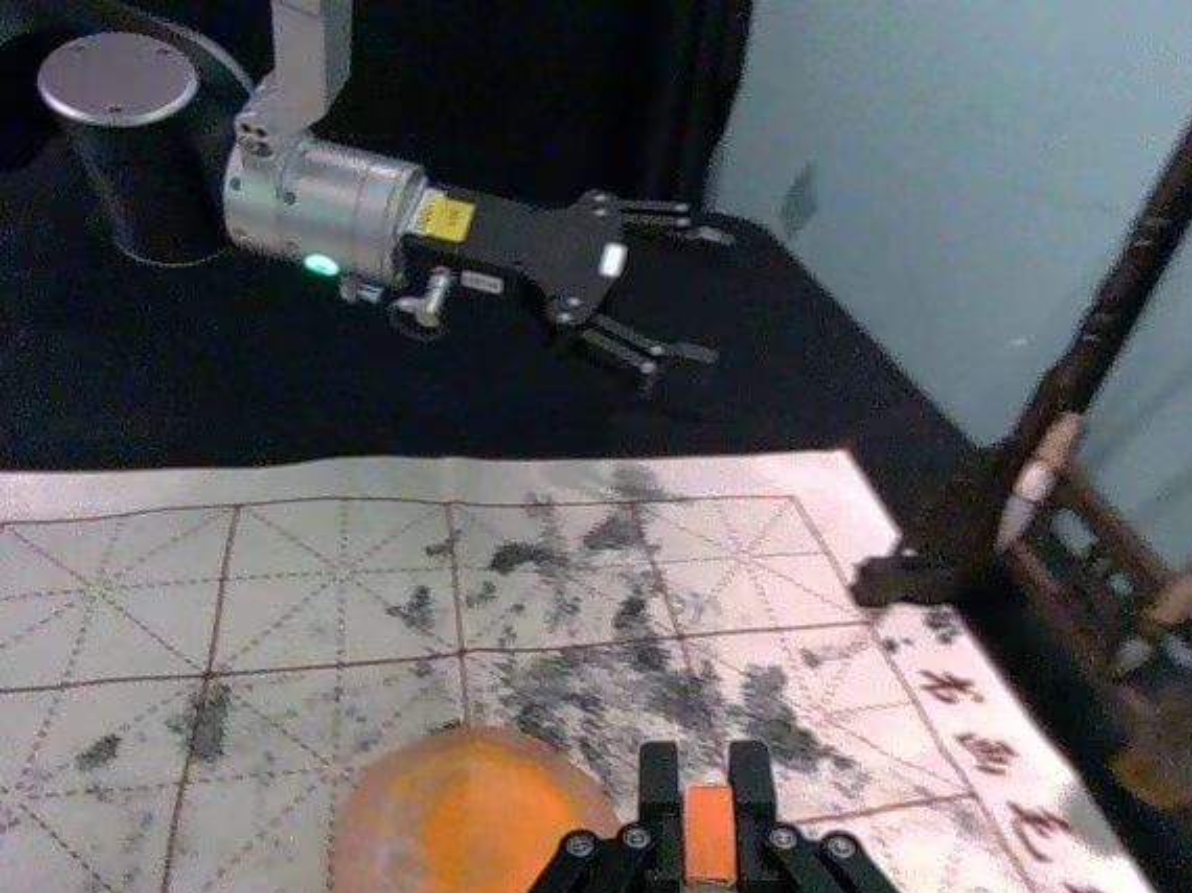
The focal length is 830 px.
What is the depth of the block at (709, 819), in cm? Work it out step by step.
Actual size ≈ 1.6 cm
Endpoints: (709, 785), (709, 883)
Size in pixels = 883 - 785 = 98 px
Distance from the camera = focal length · actual size / size in pixels = 830 · 1.6 / 98 = 13.6 cm
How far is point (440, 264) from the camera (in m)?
0.366
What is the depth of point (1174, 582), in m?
0.283
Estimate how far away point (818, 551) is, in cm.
44.8
